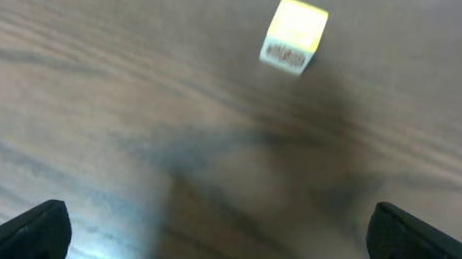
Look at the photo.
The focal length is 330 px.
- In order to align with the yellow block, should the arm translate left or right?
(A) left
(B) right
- (B)
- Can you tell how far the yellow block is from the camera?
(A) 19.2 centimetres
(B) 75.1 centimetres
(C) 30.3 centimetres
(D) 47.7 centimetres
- (A)
